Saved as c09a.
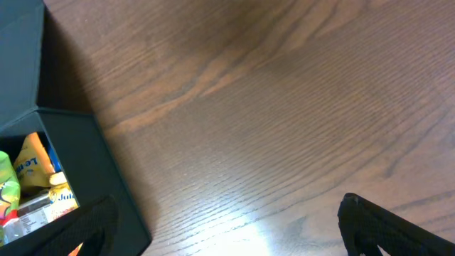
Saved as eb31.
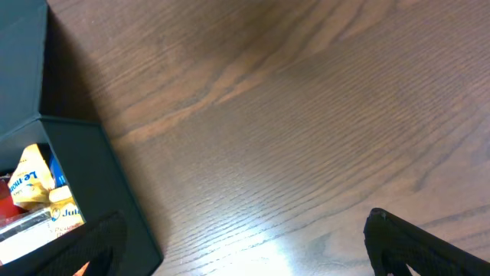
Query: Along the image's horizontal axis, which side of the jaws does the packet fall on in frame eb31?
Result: left
